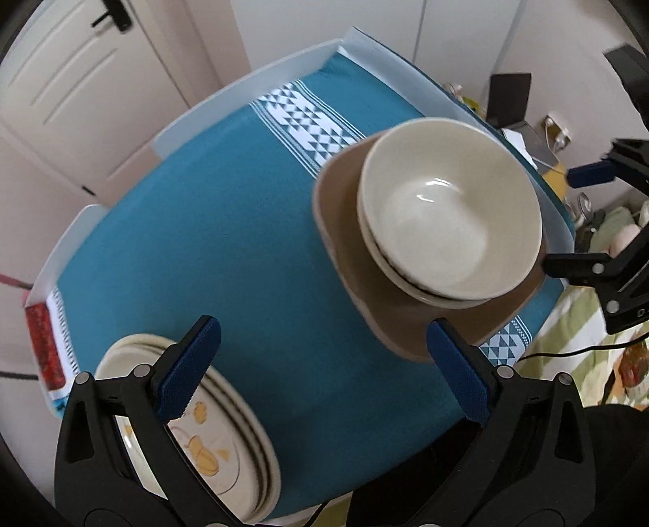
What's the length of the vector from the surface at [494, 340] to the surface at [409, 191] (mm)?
127mm
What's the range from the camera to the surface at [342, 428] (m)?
0.132m
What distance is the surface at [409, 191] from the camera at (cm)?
16.1cm
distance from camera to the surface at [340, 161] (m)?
0.176m
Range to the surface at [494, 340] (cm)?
14.6cm
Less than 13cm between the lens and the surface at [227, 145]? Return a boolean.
false
